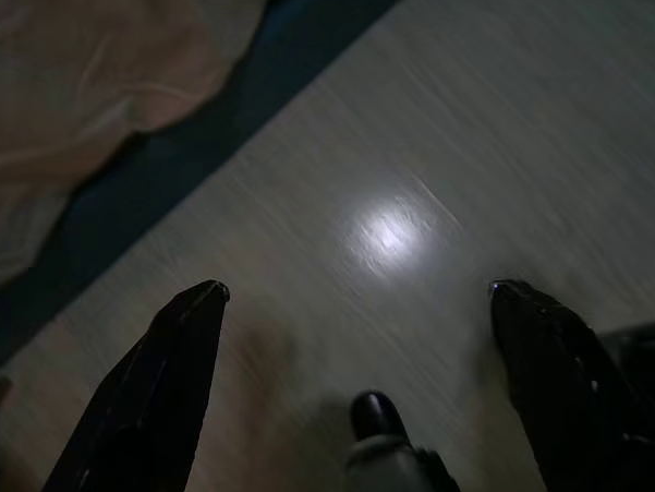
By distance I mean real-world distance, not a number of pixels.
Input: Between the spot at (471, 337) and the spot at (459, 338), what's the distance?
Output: 0.017 meters.
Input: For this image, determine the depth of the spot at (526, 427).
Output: 0.090 meters.
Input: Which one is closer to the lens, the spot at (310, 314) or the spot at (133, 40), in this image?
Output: The spot at (133, 40).
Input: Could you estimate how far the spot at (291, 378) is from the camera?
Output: 0.644 meters.
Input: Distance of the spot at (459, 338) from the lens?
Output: 0.640 meters.
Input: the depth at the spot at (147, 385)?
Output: 0.071 meters.
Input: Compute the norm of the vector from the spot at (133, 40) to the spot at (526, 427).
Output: 0.414 meters.
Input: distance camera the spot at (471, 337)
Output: 0.640 meters.
